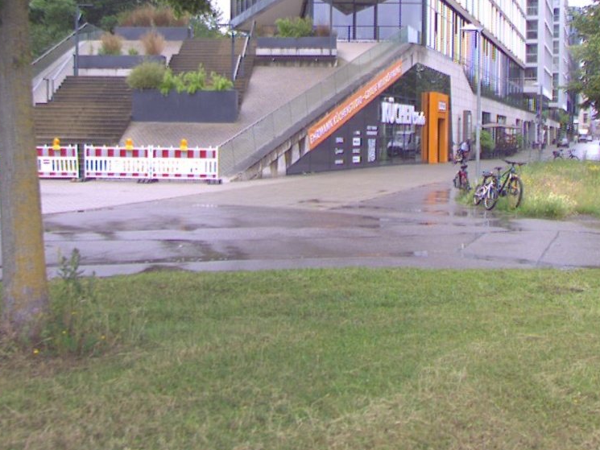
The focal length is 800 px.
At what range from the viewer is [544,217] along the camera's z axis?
15.9m

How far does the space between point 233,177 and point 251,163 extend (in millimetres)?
1382

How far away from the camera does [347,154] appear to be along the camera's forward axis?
111ft

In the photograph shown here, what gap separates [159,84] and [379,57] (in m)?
13.3

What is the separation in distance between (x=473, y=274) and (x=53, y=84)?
29.6m

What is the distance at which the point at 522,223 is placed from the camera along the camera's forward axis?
14692 mm

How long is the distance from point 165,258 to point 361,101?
26.0 m

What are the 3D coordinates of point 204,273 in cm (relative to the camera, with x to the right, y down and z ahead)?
(-105, 50, 886)

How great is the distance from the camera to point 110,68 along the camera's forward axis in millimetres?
35367

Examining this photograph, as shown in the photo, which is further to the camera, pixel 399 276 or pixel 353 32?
pixel 353 32

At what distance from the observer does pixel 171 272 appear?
349 inches

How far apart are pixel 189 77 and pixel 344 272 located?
2244 cm

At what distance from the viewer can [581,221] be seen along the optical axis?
15472mm

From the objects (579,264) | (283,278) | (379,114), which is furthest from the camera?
(379,114)

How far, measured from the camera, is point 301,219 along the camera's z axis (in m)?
14.4

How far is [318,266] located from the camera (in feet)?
30.5

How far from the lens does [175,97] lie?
30068 millimetres

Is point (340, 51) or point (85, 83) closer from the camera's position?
point (85, 83)

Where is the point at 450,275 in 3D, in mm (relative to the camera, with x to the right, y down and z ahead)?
(1675, 531, 9022)

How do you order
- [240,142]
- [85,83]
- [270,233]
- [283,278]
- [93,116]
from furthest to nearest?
[85,83] → [93,116] → [240,142] → [270,233] → [283,278]

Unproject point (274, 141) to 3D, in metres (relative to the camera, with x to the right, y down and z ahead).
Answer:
(-0.92, -2.85, 28.07)

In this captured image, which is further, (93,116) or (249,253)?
(93,116)

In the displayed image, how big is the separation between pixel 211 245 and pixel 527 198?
27.9 feet
